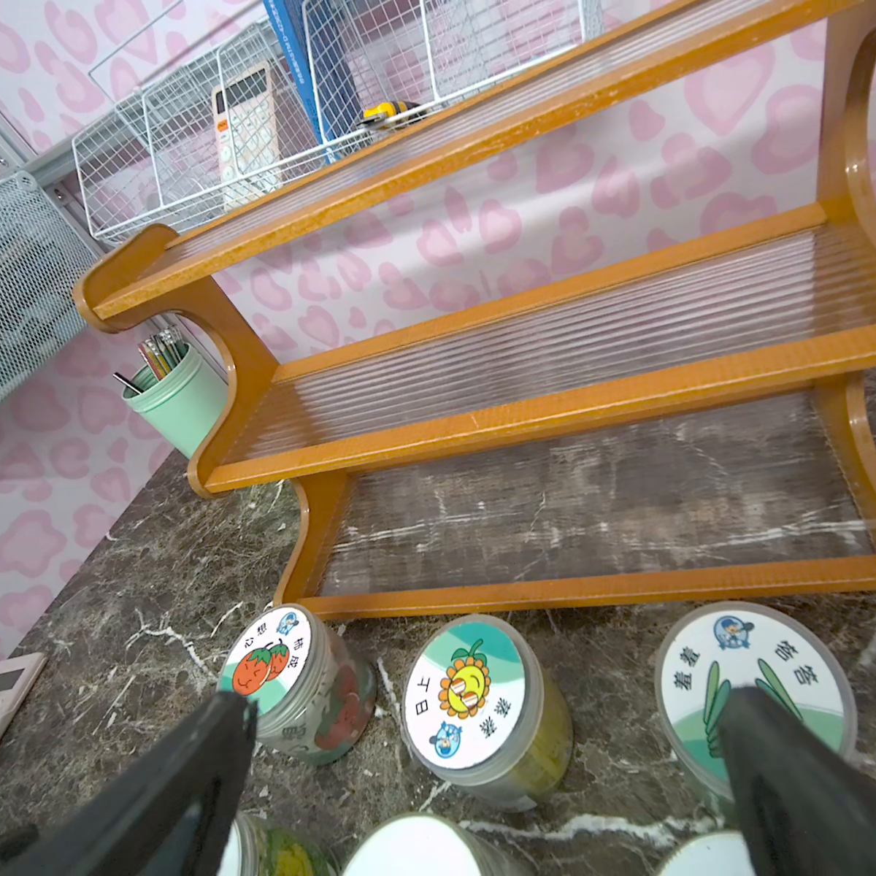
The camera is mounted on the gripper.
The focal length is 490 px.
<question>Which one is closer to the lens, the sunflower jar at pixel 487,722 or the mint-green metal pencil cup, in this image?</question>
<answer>The sunflower jar.</answer>
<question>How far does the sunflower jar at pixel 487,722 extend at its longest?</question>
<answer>11.4 cm.</answer>
